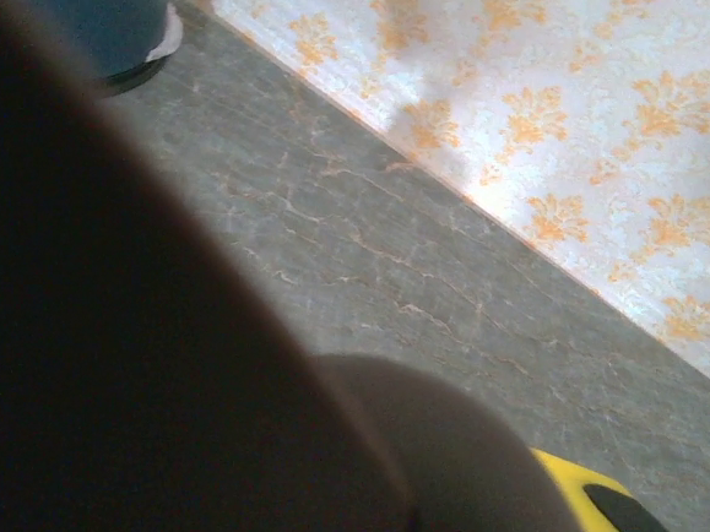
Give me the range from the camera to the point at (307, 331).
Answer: 12.1 in.
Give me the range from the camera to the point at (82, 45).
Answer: 12.7 in.
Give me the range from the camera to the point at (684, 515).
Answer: 13.0 in.
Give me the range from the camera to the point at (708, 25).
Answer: 12.1 in.
